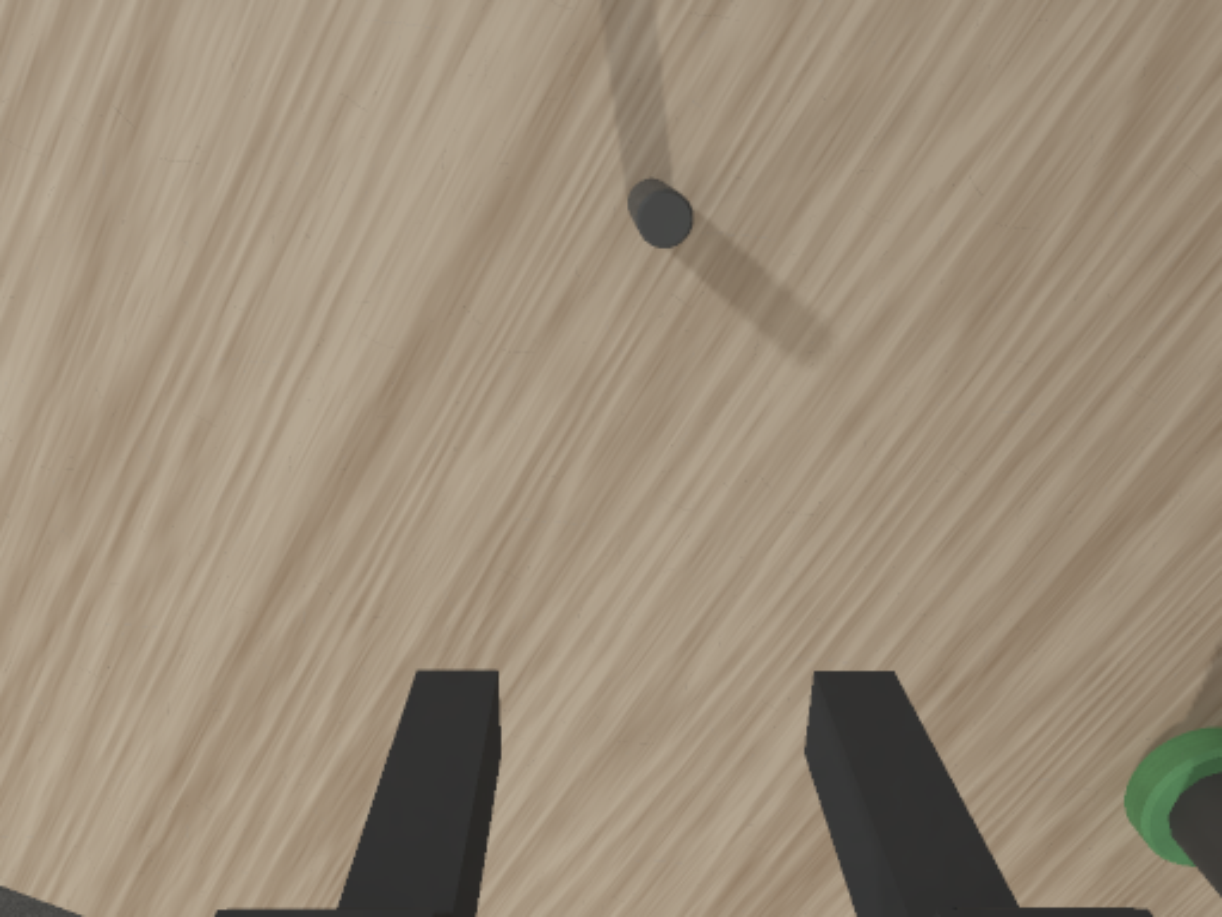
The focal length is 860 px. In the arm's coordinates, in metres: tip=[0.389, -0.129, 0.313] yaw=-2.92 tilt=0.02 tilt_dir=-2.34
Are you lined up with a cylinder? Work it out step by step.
Cylinder: at (659, 213)
Going straight down, the gripper lands at: (611, 337)
Offset right in the picture ≈ 0.015 m
Offset up in the picture ≈ 0.064 m
Picture right, in the arm's axes = (cos(yaw), sin(yaw)) = (cos(-2.92), sin(-2.92)) = (-0.976, -0.220)
Picture up, in the arm's axes = (-sin(yaw), cos(yaw)) = (0.220, -0.976)
Move = offset right × picture right + offset up × picture up = 0.015 × (-0.976, -0.220) + 0.064 × (0.220, -0.976) = (-0.001, -0.066) m
New position = tip + move = (0.389, -0.129) + (-0.001, -0.066) = (0.388, -0.195) m
Length of the move = √((-0.001)² + (-0.066)²) = 0.066 m
Lined up (within 0.02 m)? 0.066 ≥ 0.02, so no
